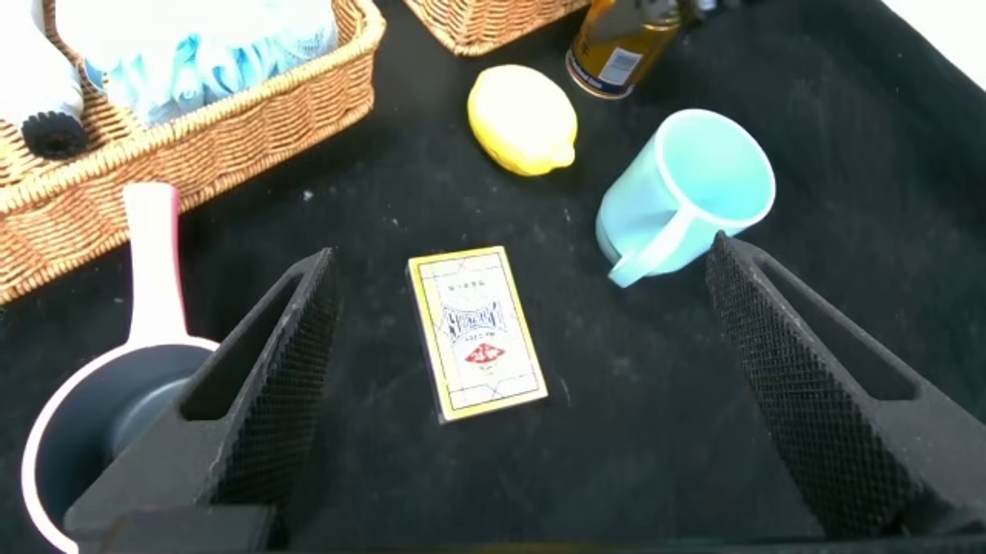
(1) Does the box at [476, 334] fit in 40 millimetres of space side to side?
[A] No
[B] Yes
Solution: A
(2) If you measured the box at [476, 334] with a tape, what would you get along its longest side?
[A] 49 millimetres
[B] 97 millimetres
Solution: B
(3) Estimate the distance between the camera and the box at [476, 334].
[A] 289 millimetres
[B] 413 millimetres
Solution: A
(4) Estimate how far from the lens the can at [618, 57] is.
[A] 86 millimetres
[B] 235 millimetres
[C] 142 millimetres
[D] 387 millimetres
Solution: D
